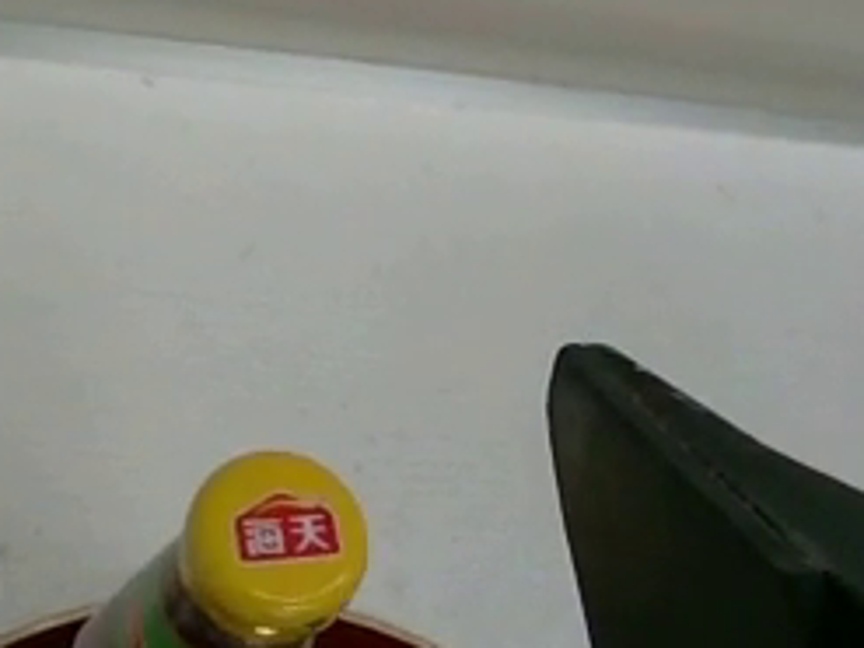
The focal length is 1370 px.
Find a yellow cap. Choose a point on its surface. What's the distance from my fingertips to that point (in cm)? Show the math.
Where the fingertips would meet: at (214, 378), depth ≈ 14.9 cm
Yellow cap: at (278, 548), depth ≈ 24.1 cm
Forward = object depth - fingertip depth = 24.1 - 14.9 = 9.2 cm
Right of the fingertips ≈ 0.8 cm
Down from the fingertips ≈ 4.0 cm
Total distance = √(forward² + right² + down²) = √(9.2² + 0.8² + 4.0²) = 10.1 cm
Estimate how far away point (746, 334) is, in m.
0.544
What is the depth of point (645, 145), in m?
0.590
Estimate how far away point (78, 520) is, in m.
0.436
